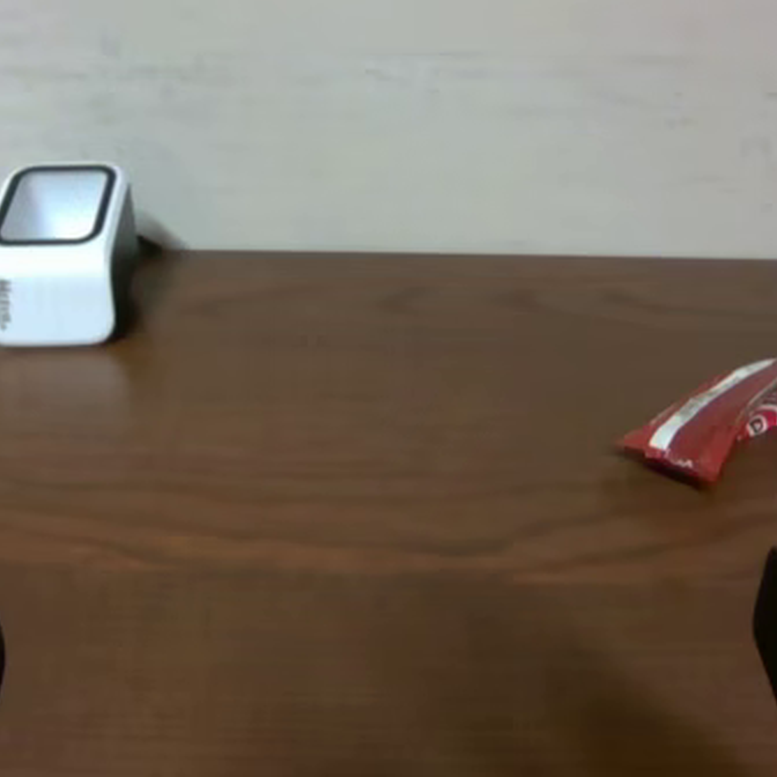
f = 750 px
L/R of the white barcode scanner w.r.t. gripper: Left.
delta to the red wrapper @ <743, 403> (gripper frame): Right 20 centimetres; down 11 centimetres; forward 27 centimetres.
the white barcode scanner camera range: 46 centimetres.
